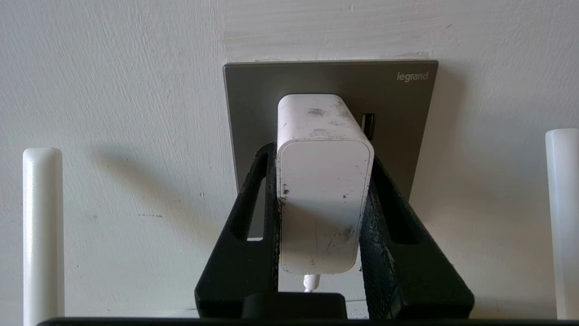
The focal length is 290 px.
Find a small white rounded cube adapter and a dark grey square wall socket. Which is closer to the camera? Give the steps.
Small white rounded cube adapter: pixel (324, 161), depth ≈ 9.2 cm
Dark grey square wall socket: pixel (385, 87), depth ≈ 12.1 cm
Comparison: 9.2 < 12.1
Closer: small white rounded cube adapter
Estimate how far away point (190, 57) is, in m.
0.125
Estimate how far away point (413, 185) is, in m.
0.152
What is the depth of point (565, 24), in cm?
12.0
